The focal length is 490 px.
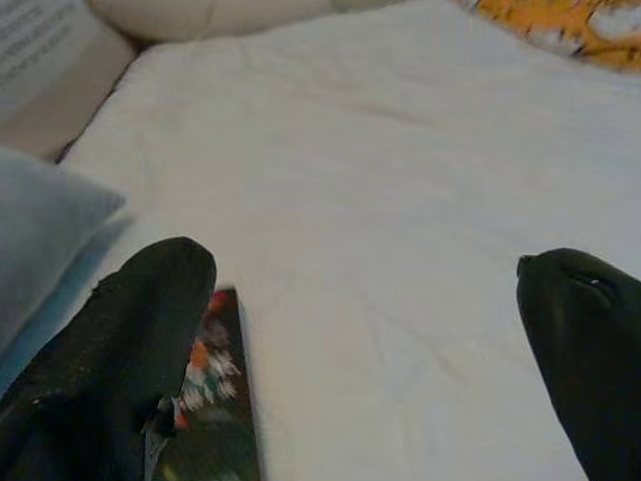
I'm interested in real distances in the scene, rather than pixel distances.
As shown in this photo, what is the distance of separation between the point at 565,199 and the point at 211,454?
36.2 centimetres

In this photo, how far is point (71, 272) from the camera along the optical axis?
44.2 cm

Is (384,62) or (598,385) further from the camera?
(384,62)

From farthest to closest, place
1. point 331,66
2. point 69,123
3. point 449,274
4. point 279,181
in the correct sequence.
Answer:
point 331,66, point 69,123, point 279,181, point 449,274

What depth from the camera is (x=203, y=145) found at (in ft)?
2.05

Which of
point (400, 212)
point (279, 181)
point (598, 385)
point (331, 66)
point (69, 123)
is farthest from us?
point (331, 66)

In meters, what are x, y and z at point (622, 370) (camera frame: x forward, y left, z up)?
(0.070, -0.044, -0.019)

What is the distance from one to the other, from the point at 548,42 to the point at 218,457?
73.7 centimetres

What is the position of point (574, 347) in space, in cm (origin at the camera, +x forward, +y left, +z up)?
(8.1, -4.2, -1.8)

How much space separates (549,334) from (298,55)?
84.8 cm

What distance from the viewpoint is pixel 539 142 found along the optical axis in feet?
1.71

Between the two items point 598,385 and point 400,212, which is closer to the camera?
point 598,385

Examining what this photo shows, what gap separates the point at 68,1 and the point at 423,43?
611 millimetres

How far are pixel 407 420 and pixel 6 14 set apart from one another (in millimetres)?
720

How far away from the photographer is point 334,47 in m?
0.87

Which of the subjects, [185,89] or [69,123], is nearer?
[69,123]

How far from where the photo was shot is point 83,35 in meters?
0.82

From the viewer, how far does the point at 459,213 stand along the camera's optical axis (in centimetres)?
44.3

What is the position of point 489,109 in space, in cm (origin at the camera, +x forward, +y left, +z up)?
(59.8, -20.9, 16.1)

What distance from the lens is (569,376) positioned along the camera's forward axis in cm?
8.2

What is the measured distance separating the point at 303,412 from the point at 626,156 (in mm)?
407

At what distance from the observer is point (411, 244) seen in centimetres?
41.6

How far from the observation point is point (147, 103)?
2.539ft
